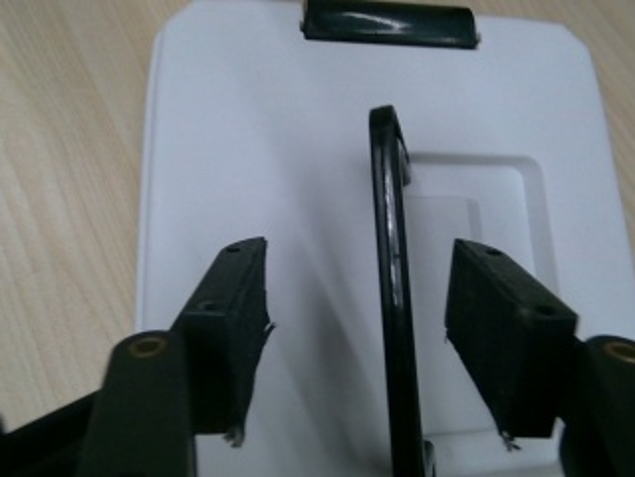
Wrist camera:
Does the gap between the lens and the point at 576,245 exceed 0.068 m?
(A) No (B) Yes
Answer:
B
How far does the camera sit from the black handle at 389,229?
(A) 0.332 m (B) 0.059 m (C) 0.105 m (D) 0.187 m
Answer:
C
Check if the point at 600,62 is closer to camera than the black latch at 389,22.
(A) No (B) Yes
Answer:
A
In terms of distance to the camera, which is greater: the point at 153,263 or the point at 217,370?
(A) the point at 217,370 (B) the point at 153,263
Answer:
B
Tell me the distance from the viewpoint to the point at 497,233.
(A) 0.267 m (B) 0.159 m
Answer:
B
Find the real distance, not the image one, between the point at 497,233 and the black handle at 389,229.
(A) 0.045 m (B) 0.072 m
Answer:
B
Find the distance between the point at 336,428 and the camera.
(A) 0.133 m (B) 0.230 m
Answer:
A
What's the as-the-crow-flies distance from the black latch at 389,22 to the point at 217,370?
(A) 0.292 m (B) 0.142 m
Answer:
B
